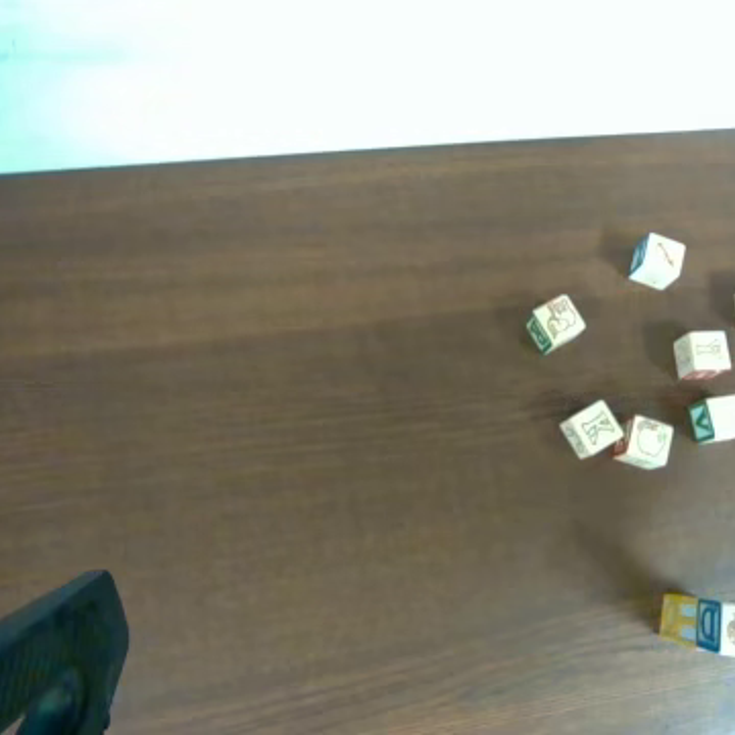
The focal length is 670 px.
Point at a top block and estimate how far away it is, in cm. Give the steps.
Pixel: (660, 254)
Opposite edges: (649, 286), (666, 238)
Span in pixels = √((666 − 649)² + (286 − 238)²) = 51 px
Actual span ≈ 4.0 cm
Distance from the camera = focal length × actual span / span in pixels = 670 × 4.0 / 51 = 52.5 cm
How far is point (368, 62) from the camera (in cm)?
44.5
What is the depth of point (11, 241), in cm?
48.5
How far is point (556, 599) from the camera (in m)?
0.472
